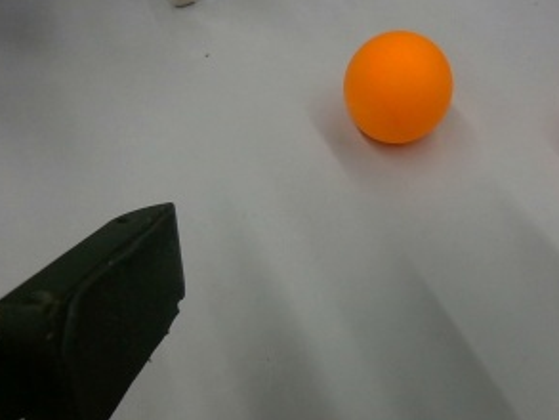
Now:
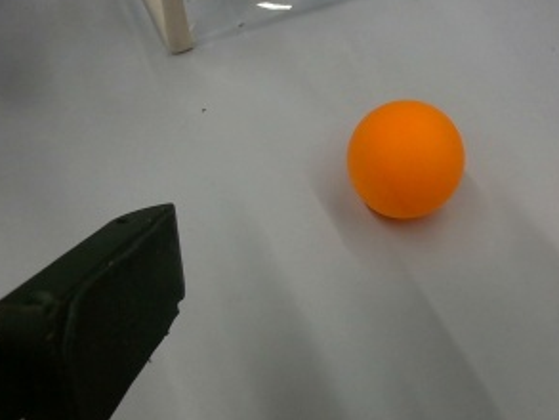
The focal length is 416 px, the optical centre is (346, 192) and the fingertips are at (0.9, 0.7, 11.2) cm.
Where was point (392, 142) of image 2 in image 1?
[386, 68]
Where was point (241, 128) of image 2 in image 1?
[242, 71]
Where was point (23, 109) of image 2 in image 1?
[34, 55]
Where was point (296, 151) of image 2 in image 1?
[295, 90]
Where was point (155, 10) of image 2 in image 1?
out of view
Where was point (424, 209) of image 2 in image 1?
[416, 132]
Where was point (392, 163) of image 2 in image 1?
[385, 84]
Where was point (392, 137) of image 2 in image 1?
[387, 63]
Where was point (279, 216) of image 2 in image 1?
[280, 145]
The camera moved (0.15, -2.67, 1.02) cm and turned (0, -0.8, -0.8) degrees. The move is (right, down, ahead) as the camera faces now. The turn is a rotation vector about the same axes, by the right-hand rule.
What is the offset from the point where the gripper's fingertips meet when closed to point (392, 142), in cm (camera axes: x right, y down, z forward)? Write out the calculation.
Match in image 1: (386, 68)
Lens distortion: small
Without the rotation = (386, 68) rotated by (0, 0.8, 0.8) degrees = (394, 68)
Disparity in y = 68 − 142 = -74 px
Pixels from centre = 68 − 192 = -124 px
Depth = (focal length × move down − pixels from centre × move ahead) / disparity = (416 × (-2.67) − (-124) × 1.02) / (-74) = (-1110.72 − (-126.48)) / (-74) = -984.24 / (-74) = 13.3 cm
Right of the camera = (x − centre x) × depth / focal length = (392 − 346) × 13.3 / 416 = 1.5 cm
Down from the camera = (y − centre y) × depth / focal length = (142 − 192) × 13.3 / 416 = -1.6 cm
From the fingertips = (right, down, depth) − fingertips = (1.5, -1.6, 13.3) − (0.9, 0.7, 11.2) = (0.6, -2.3, 2.1) cm
Is that point where the fingertips would close? no
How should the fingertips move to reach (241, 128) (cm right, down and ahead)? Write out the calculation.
Match in image 1: (242, 71)
Lens distortion: small
Without the rotation = (242, 71) rotated by (0, 0.8, 0.8) degrees = (250, 70)
Disparity in y = 70 − 128 = -58 px
Pixels from centre = 70 − 192 = -122 px
Depth = (focal length × move down − pixels from centre × move ahead) / disparity = (416 × (-2.67) − (-122) × 1.02) / (-58) = (-1110.72 − (-124.44)) / (-58) = -986.28 / (-58) = 17.0 cm
Right of the camera = (x − centre x) × depth / focal length = (241 − 346) × 17.0 / 416 = -4.3 cm
Down from the camera = (y − centre y) × depth / focal length = (128 − 192) × 17.0 / 416 = -2.6 cm
From the fingertips = (right, down, depth) − fingertips = (-4.3, -2.6, 17.0) − (0.9, 0.7, 11.2) = (-5.2, -3.3, 5.8) cm
Is that point where the fingertips would close? no
